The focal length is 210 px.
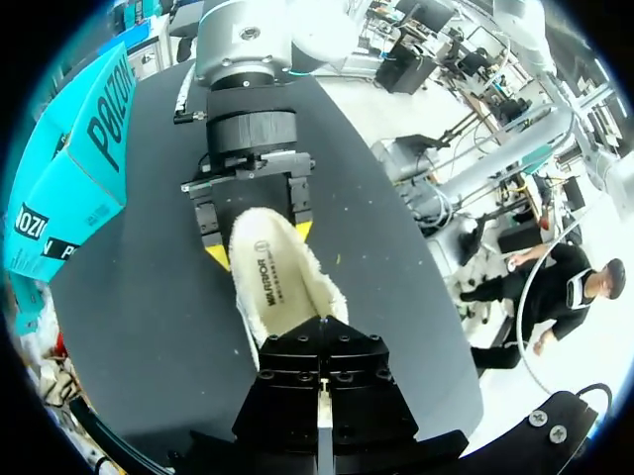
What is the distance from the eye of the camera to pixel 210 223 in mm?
185

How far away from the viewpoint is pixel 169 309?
19.7 centimetres

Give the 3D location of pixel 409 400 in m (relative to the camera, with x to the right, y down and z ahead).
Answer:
(0.141, 0.252, 0.246)

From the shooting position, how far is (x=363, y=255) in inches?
11.09

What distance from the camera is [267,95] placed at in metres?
0.132

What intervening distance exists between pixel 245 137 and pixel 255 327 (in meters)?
0.131

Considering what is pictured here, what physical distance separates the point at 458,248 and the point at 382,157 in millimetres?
597

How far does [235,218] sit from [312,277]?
131 millimetres

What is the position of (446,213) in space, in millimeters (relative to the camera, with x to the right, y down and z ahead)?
(634, -157, 933)

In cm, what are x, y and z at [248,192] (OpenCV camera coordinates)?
(-9.7, -6.8, 25.9)

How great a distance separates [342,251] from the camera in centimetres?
27.5

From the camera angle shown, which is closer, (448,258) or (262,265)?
(262,265)

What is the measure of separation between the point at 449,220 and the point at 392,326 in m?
0.913

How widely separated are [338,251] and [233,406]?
0.822ft

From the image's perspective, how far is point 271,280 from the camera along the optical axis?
0.711ft

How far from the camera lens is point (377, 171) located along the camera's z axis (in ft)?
1.071

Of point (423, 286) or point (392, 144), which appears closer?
point (423, 286)

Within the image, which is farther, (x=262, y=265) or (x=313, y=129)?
(x=313, y=129)

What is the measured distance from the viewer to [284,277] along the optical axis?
8.69 inches

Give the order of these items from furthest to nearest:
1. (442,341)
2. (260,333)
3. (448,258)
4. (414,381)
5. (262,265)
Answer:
(448,258), (442,341), (414,381), (262,265), (260,333)

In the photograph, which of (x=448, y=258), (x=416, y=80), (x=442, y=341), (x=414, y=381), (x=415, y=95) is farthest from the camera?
(x=415, y=95)

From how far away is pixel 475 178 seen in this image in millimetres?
746

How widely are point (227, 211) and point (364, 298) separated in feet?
0.690
